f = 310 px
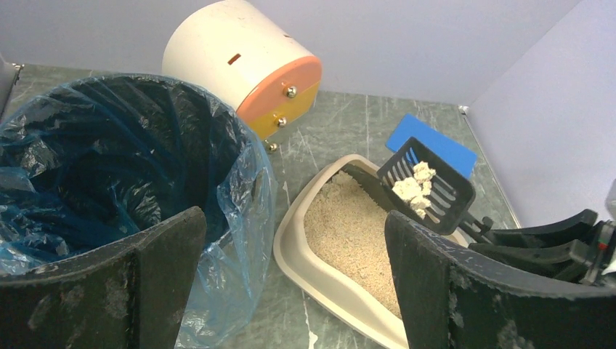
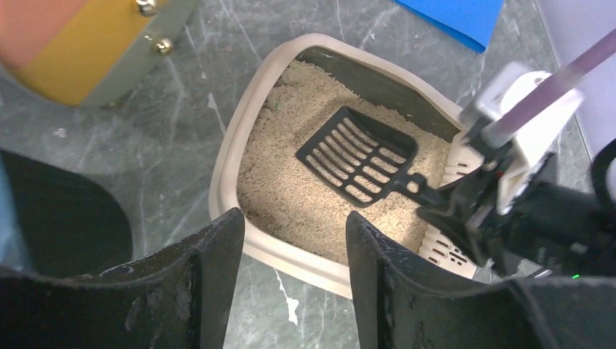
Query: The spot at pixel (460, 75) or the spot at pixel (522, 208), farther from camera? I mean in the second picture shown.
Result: the spot at pixel (460, 75)
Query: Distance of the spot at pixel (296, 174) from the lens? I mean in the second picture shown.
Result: 41.9 cm
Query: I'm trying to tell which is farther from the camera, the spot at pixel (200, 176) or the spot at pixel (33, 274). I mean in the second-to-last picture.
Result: the spot at pixel (200, 176)
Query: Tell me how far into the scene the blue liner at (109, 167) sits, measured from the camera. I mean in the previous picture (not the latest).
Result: 41.9 cm
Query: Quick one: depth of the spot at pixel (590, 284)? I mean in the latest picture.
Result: 3.3 cm
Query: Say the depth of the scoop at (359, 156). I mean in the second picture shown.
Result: 37.4 cm
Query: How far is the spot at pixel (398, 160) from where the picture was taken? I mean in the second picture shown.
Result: 36.3 cm
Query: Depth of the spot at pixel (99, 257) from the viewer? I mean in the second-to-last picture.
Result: 8.5 cm
